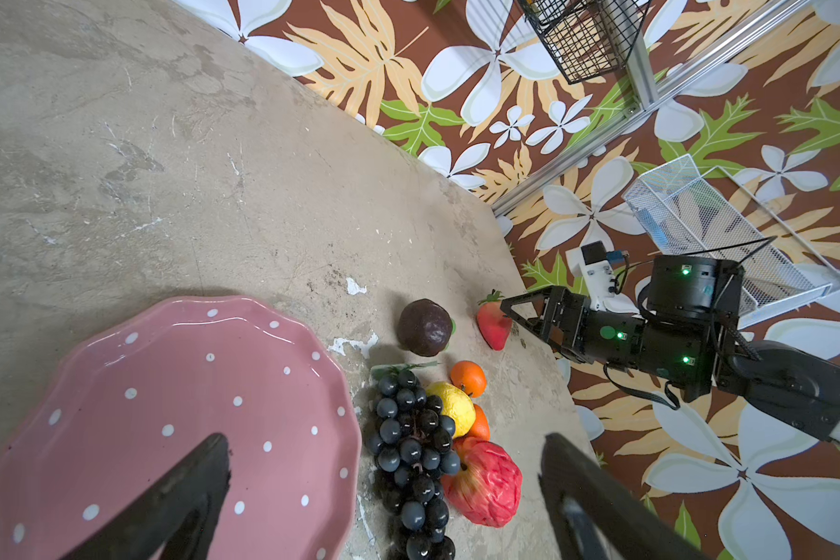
Operator: gripper needs to line up with the lemon. which way should it move sideways, left or right?
Robot: right
Operator: The red apple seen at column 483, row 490 is the goal: which vertical direction on screen gets the lemon there?
Robot: down
Operator: Left or right: which lateral move takes the gripper away from the red apple?
Robot: left
